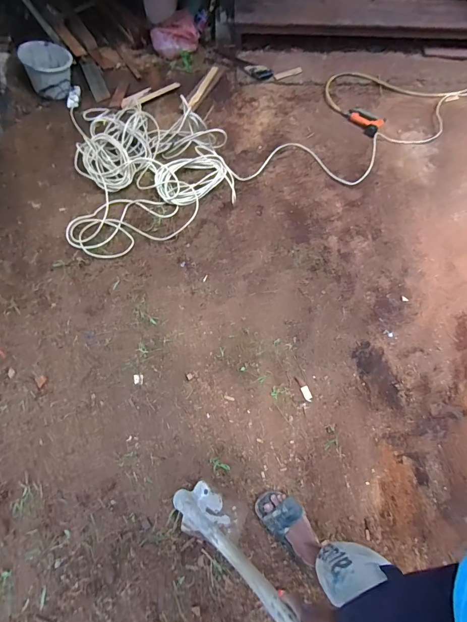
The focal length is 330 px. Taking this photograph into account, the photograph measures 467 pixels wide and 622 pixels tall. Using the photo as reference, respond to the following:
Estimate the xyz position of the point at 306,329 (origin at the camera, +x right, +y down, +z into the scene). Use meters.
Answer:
(0.294, 0.076, 1.331)

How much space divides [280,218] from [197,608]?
1427mm

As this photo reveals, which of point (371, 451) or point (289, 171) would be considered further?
point (289, 171)

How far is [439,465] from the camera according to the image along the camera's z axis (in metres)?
1.12

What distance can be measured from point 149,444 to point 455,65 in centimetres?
234.8

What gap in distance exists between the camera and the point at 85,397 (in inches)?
48.87

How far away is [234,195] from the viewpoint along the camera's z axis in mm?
1535

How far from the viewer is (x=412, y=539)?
1031 mm

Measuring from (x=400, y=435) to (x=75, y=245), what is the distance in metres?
1.49

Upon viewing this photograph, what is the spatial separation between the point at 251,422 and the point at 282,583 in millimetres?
464

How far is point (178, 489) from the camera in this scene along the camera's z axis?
1.09m

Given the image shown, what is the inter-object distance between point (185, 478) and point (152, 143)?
1477 millimetres

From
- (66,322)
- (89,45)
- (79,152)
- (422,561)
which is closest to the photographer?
(422,561)

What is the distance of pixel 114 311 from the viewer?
1377 mm

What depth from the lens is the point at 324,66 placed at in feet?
5.88

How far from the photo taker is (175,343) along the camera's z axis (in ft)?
4.37

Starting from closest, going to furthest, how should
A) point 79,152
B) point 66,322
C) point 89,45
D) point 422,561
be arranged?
point 422,561 < point 66,322 < point 79,152 < point 89,45

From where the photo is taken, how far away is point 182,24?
1794 millimetres

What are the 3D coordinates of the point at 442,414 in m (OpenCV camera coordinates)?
(0.746, 0.370, 1.187)

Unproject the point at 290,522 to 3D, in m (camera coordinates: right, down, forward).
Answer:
(0.175, 0.647, 1.015)

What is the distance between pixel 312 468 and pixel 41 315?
3.889 ft

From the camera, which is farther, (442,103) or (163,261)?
(442,103)

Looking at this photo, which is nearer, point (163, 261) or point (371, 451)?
point (371, 451)
